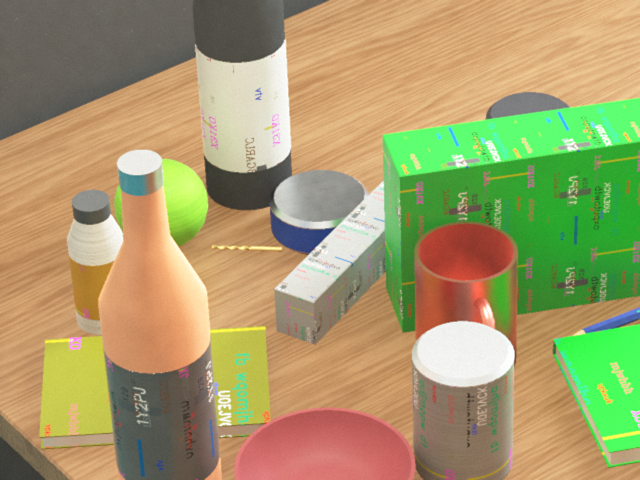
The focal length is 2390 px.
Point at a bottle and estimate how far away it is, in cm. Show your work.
Pixel: (157, 341)
Edge pixels: (100, 321), (208, 312)
Size in pixels = √((208 - 100)² + (321 - 312)²) = 108 px
True size ≈ 7.5 cm
Distance from the camera = focal length · true size / size in pixels = 2390 · 7.5 / 108 = 166.0 cm
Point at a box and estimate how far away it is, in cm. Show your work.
Pixel: (334, 273)
Edge pixels: (280, 331), (384, 227)
Size in pixels = √((384 - 280)² + (331 - 227)²) = 147 px
True size ≈ 12.7 cm
Distance from the camera = focal length · true size / size in pixels = 2390 · 12.7 / 147 = 206.5 cm
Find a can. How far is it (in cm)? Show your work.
Pixel: (312, 207)
Edge pixels: (275, 238), (340, 173)
Size in pixels = √((340 - 275)² + (238 - 173)²) = 92 px
True size ≈ 8.3 cm
Distance from the camera = focal length · true size / size in pixels = 2390 · 8.3 / 92 = 215.6 cm
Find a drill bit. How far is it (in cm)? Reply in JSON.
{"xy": [251, 248], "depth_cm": 201.9}
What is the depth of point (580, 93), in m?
2.20
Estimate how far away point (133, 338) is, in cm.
163.9
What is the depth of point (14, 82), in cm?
217.6
